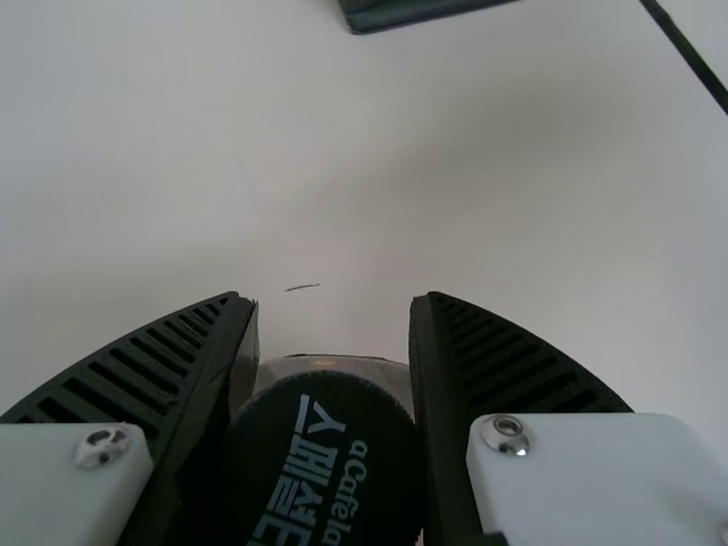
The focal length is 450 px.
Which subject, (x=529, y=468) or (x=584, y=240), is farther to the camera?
(x=584, y=240)

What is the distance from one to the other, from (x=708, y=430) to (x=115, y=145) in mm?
453

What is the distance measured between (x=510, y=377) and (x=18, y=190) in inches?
13.71

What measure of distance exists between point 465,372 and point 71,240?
299 millimetres

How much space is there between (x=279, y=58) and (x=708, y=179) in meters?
0.36

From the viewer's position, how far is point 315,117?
34.2 centimetres

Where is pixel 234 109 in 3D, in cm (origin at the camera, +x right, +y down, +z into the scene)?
(-9.9, -11.9, 33.7)

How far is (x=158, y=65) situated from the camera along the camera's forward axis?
344 millimetres

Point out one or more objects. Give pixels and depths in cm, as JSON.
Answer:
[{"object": "bottle", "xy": [324, 456], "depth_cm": 8.3}]

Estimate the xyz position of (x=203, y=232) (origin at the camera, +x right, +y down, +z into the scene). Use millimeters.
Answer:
(-110, -23, 303)

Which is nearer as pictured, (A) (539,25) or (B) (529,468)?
(B) (529,468)

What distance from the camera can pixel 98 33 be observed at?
0.35m

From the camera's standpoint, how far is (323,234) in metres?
0.31

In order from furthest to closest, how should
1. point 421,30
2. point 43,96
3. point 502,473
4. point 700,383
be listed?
point 421,30, point 43,96, point 700,383, point 502,473

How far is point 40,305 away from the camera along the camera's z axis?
0.28 meters

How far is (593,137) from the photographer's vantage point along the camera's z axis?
0.36 m

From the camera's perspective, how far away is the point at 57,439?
0.07 meters

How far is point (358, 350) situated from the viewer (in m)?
0.29
